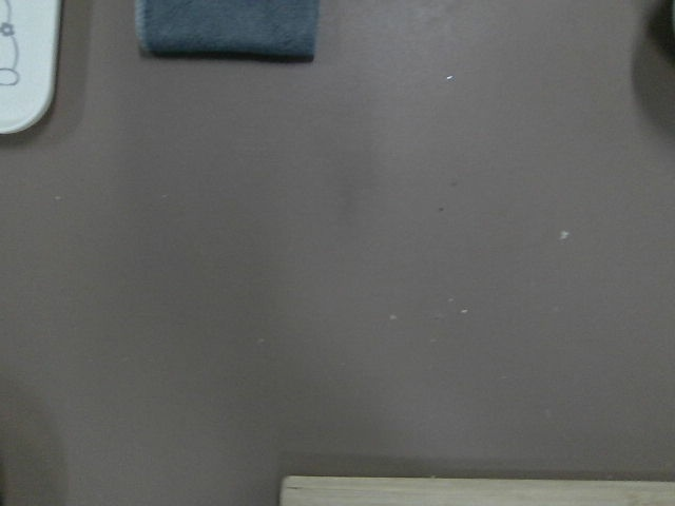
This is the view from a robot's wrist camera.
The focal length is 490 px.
Question: How far does the camera sit from the point at (266,435)?
Answer: 34.5 cm from the camera.

Question: What is the distance between the camera and the point at (330,369)?
Answer: The point at (330,369) sits about 34.6 cm away.

Question: Find the depth of the point at (449,116).
Answer: That's 34.7 cm.

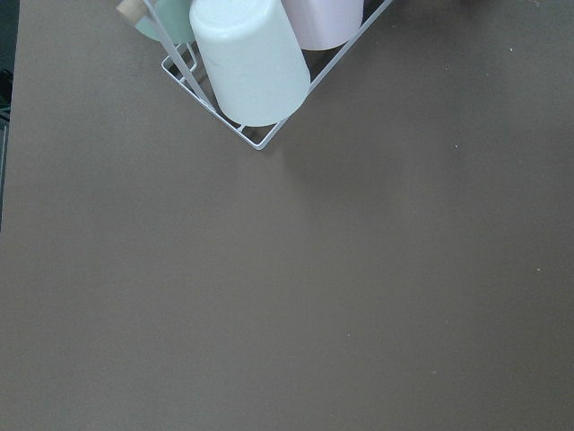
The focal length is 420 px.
Question: How far does the camera sit from the point at (101,73)?
Answer: 42.5 cm from the camera.

Question: What is the distance between the camera and the point at (83,375)?
Answer: The point at (83,375) sits about 39.0 cm away.

Question: Find the depth of the point at (108,380).
Answer: That's 38.8 cm.

